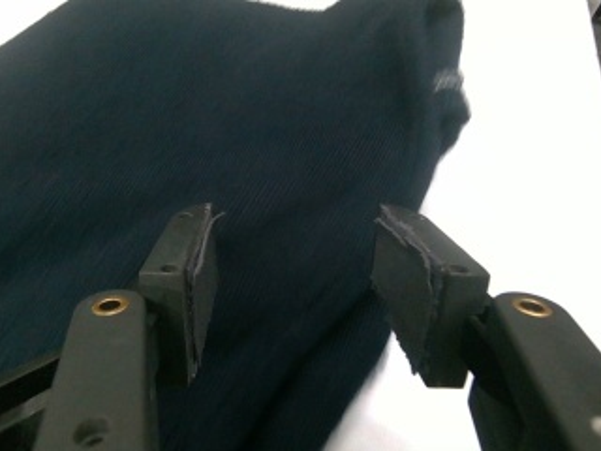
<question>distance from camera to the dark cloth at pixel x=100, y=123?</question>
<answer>About 18.0 cm</answer>
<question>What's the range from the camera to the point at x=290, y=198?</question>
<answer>About 16.7 cm</answer>
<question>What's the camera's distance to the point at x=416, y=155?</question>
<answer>About 18.7 cm</answer>
